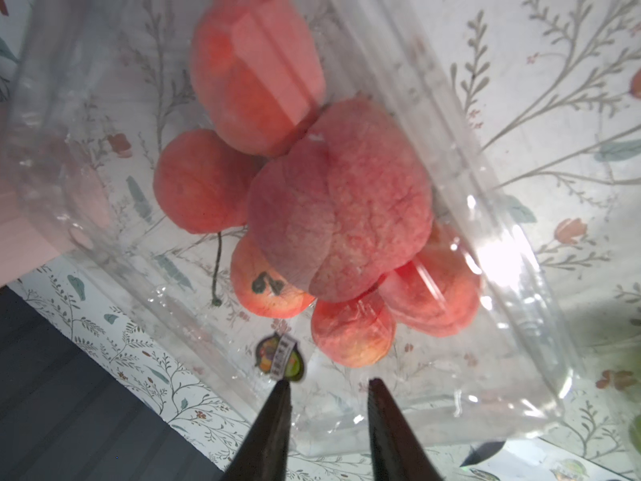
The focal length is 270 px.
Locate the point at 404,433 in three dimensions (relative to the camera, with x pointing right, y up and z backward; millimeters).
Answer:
(22, -47, -69)

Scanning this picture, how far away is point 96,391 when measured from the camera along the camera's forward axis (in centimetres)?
38.6

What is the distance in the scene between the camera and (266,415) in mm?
77

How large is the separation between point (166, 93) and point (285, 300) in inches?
4.49

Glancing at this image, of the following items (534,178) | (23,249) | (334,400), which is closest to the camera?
(534,178)

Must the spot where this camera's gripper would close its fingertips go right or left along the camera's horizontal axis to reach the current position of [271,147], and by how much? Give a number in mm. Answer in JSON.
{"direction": "left", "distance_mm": 19}

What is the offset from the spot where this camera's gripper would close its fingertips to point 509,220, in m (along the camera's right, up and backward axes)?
(0.084, 0.059, -0.025)

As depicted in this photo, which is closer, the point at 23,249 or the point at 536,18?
the point at 536,18

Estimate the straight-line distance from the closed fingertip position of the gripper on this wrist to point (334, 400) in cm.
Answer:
15.1

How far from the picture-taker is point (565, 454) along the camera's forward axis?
7.00 inches

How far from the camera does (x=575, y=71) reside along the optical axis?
92 millimetres

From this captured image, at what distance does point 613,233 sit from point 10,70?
0.323 meters

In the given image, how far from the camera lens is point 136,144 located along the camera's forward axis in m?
0.160

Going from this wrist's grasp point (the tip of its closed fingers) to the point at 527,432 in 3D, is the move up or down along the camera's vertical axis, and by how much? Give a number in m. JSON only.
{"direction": "down", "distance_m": 0.067}

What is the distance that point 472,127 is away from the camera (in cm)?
10.8

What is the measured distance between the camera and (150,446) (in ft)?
1.346

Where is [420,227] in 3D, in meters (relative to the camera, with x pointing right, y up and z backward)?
(0.032, 0.004, -0.086)

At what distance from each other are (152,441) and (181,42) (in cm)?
50.5

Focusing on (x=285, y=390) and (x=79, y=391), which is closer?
(x=285, y=390)

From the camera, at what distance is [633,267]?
0.375ft

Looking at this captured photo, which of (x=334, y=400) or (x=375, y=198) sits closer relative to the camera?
(x=375, y=198)

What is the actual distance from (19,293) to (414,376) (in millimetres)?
421

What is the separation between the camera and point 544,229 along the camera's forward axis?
0.388ft

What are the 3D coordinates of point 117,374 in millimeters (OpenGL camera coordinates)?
(-251, -156, -340)

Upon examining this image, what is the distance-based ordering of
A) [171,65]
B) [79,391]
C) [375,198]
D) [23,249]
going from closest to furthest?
[375,198], [171,65], [23,249], [79,391]

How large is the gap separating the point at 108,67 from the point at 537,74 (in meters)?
0.193

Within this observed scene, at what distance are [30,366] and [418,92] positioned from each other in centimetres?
51.7
